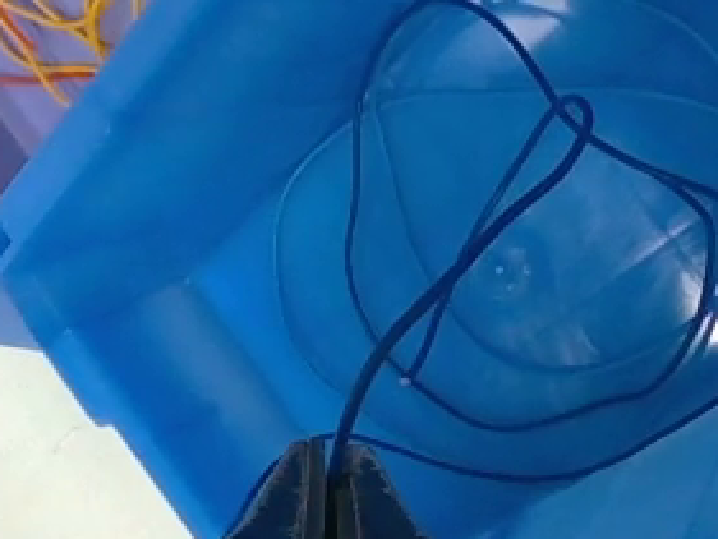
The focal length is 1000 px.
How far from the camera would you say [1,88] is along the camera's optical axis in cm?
36.0

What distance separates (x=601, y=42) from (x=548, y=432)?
4.32 inches

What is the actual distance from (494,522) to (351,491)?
0.197 meters

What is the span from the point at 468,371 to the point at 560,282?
0.132 feet

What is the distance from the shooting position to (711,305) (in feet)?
0.860

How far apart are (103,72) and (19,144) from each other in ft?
0.578

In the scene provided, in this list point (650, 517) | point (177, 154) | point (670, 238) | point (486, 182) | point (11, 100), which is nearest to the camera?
point (650, 517)

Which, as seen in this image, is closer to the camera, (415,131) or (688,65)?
(688,65)

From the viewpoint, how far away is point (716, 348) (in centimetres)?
26.4

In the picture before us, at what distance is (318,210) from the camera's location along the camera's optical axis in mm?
311

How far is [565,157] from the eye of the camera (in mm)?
272

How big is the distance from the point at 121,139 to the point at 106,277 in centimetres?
7.8

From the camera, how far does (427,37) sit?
0.916ft

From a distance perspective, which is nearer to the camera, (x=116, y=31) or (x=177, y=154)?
(x=177, y=154)

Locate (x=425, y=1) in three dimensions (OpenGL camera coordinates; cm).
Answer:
(1.7, 6.7, -25.9)

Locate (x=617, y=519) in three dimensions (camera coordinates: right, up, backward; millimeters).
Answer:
(59, -57, -225)

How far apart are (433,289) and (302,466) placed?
174 mm

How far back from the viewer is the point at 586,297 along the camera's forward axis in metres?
0.278

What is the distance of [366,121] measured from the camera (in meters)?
0.296

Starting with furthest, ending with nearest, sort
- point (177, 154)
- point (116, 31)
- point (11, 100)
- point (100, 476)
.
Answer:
point (100, 476)
point (11, 100)
point (116, 31)
point (177, 154)

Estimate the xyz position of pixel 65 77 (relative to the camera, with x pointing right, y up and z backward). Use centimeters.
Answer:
(-10.1, 6.5, -34.6)

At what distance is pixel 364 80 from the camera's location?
0.924 ft
